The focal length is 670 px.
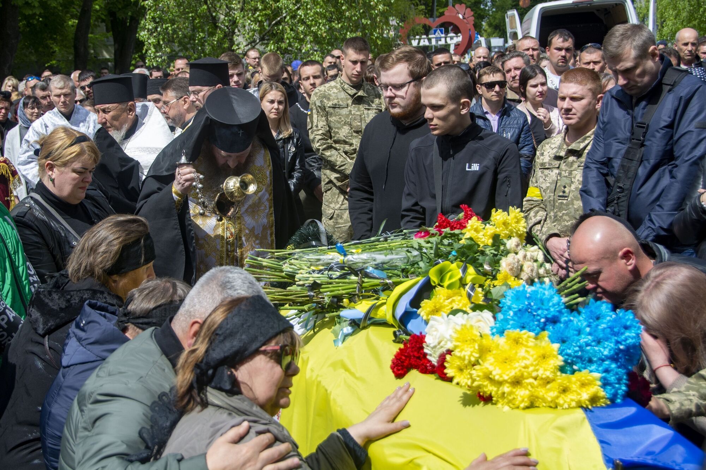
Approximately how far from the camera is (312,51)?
51.9ft

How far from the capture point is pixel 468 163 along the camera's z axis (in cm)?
391

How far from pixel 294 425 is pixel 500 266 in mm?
1254

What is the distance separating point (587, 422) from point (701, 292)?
0.76 meters

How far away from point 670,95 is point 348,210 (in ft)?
8.89

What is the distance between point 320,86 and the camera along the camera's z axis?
6.52 m

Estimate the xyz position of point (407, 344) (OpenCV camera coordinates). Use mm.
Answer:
(210, 424, 2613)

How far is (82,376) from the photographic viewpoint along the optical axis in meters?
2.64

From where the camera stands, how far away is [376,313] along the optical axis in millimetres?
2975

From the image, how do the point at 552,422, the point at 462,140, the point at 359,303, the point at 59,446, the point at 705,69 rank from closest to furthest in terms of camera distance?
the point at 552,422
the point at 59,446
the point at 359,303
the point at 462,140
the point at 705,69

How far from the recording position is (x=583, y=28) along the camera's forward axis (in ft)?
44.2

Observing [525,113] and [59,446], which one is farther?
[525,113]

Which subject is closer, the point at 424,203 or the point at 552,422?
the point at 552,422

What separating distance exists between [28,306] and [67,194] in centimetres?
120

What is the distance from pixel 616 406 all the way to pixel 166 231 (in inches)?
116

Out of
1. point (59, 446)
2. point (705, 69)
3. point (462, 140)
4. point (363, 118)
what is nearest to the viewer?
point (59, 446)

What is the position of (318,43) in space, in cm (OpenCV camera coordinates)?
(-80, -452, 1591)

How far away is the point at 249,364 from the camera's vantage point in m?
2.01

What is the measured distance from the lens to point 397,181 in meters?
4.80

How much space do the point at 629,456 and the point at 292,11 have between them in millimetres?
15211

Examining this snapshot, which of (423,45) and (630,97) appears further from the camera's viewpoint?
(423,45)

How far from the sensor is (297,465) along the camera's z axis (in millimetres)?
2014

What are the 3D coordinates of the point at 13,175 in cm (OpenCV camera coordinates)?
(-350, -61, 694)
